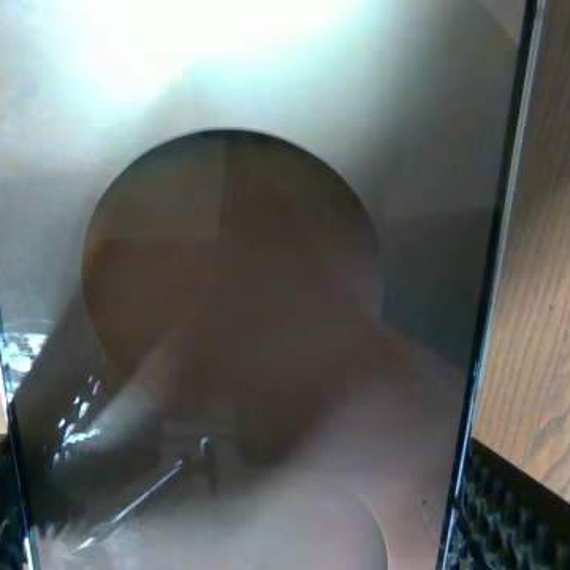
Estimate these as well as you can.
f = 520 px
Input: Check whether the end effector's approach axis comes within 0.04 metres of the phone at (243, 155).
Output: No.
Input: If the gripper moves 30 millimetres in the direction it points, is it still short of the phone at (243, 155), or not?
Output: No.
